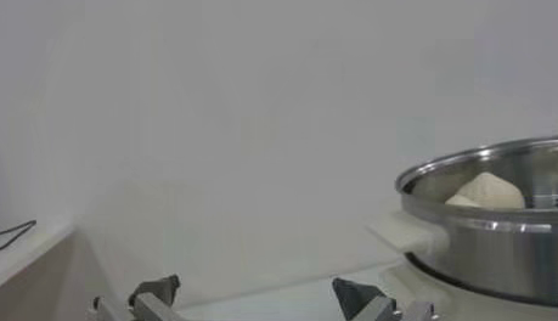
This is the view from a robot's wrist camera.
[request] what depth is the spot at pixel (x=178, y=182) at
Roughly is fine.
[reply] approximately 70 centimeters
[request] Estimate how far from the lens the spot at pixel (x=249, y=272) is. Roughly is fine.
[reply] approximately 72 centimeters
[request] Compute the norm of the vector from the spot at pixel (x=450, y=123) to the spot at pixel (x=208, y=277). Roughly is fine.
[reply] approximately 51 centimeters
